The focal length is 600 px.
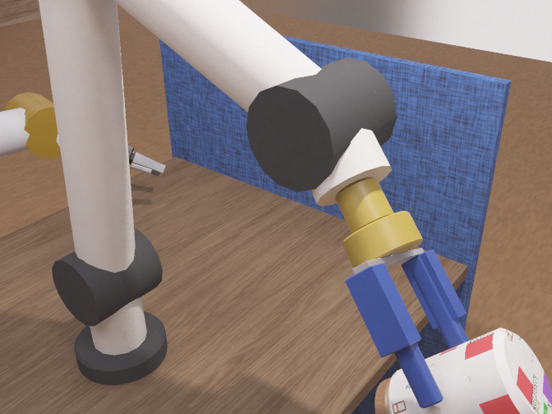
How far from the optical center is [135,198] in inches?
52.34

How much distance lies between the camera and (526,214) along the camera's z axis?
2405mm

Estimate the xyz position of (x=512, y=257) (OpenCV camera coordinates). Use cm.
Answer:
(85.1, 18.2, 215.0)

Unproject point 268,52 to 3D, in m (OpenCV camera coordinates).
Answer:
(-0.007, -0.139, 0.541)

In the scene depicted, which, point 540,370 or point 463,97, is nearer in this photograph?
point 540,370

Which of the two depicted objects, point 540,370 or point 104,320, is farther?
point 104,320

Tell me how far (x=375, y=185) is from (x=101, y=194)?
34.8 centimetres

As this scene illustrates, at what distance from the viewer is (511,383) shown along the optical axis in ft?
1.453

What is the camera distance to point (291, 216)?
4.112 ft

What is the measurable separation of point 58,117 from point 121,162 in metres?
0.086

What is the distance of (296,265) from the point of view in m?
1.102

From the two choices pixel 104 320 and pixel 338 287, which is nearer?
pixel 104 320

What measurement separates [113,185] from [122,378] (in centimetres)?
29.4

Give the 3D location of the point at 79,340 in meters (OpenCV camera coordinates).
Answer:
(-0.287, 0.195, 0.890)

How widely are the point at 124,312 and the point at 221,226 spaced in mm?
415

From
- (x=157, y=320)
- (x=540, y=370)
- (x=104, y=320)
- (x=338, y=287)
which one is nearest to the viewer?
(x=540, y=370)

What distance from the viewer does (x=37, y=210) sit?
249.0 cm

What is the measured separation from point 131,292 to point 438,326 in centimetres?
42.9

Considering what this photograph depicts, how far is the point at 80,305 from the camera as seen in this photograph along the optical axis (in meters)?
0.805

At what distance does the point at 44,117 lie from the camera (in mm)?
1132

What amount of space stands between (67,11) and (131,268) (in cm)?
34.5

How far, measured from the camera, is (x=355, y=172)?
522 mm

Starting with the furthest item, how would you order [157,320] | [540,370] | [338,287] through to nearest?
[338,287] > [157,320] > [540,370]
